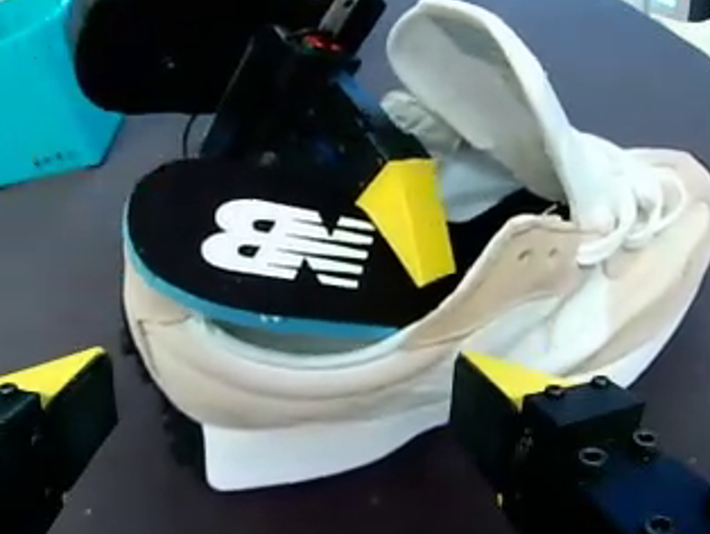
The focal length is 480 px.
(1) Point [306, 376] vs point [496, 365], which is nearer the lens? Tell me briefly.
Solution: Should be point [496, 365].
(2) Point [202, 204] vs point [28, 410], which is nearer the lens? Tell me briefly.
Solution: Should be point [28, 410].
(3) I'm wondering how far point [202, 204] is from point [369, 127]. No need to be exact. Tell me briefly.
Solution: My estimate is 6 cm.
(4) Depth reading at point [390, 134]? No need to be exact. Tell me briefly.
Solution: 16 cm, roughly.
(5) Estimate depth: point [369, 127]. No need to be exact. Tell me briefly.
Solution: It's roughly 16 cm from the lens.
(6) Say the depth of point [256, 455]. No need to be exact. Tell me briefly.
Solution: The depth is 18 cm.
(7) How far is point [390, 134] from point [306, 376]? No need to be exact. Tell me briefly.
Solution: My estimate is 8 cm.
